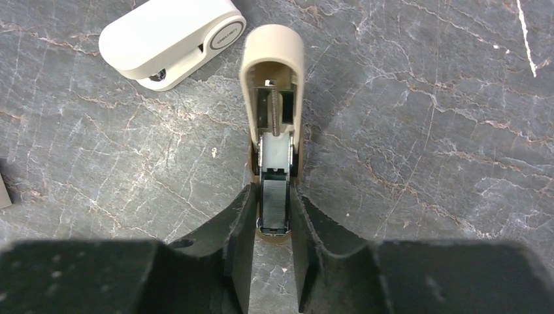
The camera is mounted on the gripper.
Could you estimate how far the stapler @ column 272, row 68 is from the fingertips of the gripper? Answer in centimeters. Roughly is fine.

7cm

